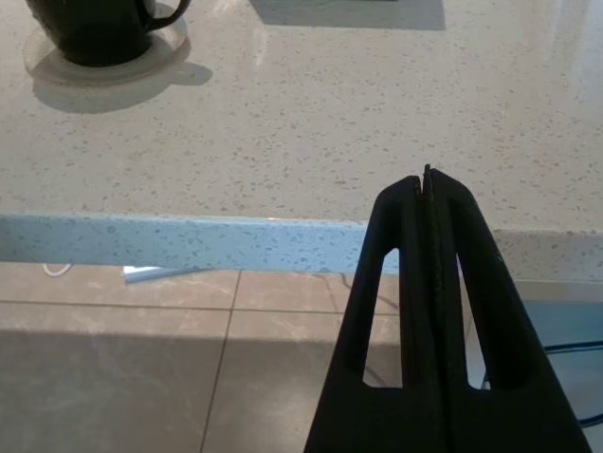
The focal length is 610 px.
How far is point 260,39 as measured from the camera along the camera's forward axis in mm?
440

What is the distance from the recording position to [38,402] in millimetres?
1289

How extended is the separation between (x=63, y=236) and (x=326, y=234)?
14.2cm

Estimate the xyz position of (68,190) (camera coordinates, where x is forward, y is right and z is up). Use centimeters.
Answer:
(34.1, -12.3, 2.0)

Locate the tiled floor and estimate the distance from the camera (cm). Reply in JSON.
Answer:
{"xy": [2, 387], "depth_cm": 131.5}

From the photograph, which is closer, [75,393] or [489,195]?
[489,195]

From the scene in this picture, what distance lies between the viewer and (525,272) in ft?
1.056

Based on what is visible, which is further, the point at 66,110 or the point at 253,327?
the point at 253,327

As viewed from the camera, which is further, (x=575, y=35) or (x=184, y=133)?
(x=575, y=35)

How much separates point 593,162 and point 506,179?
56 mm

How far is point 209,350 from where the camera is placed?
133.4 centimetres

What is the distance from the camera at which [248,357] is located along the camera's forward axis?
1314 mm

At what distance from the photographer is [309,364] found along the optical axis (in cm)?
129.2

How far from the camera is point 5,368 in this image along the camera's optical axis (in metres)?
1.345

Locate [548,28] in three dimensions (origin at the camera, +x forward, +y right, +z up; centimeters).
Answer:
(42.9, 18.2, 14.6)

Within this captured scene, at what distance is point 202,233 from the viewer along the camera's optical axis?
32.6 cm

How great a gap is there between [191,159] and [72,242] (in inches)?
3.04

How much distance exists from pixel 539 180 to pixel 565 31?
0.169 meters
